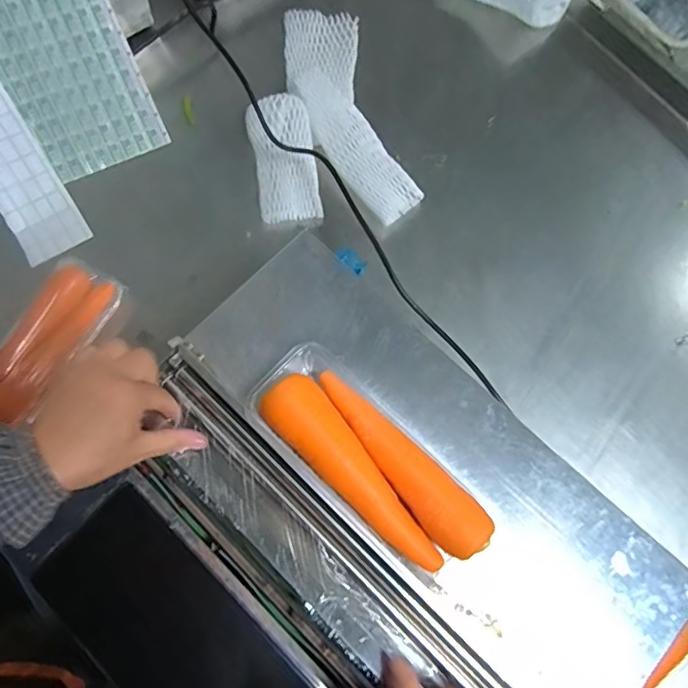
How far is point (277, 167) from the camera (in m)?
0.71
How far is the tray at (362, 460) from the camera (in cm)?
45.1
